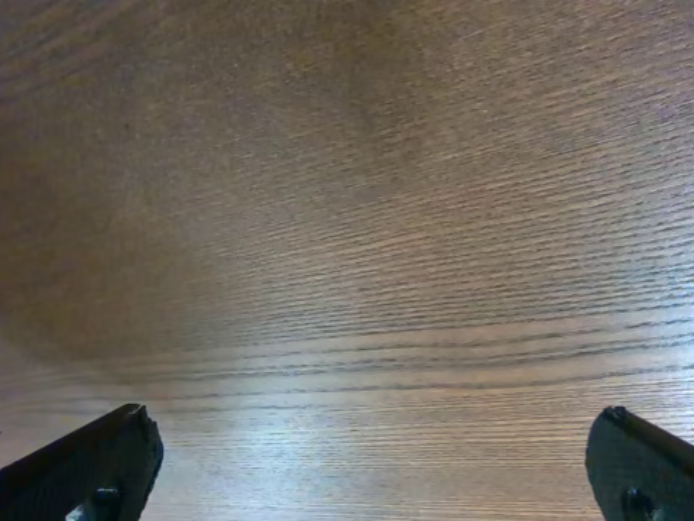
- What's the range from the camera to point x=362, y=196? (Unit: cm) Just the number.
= 17.3
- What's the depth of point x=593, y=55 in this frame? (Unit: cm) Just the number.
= 13.2
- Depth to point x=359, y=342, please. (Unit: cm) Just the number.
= 19.9
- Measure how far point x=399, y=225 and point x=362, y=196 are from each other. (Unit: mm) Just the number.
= 17
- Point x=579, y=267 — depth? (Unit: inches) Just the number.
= 6.1
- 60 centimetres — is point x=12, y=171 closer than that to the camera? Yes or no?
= yes
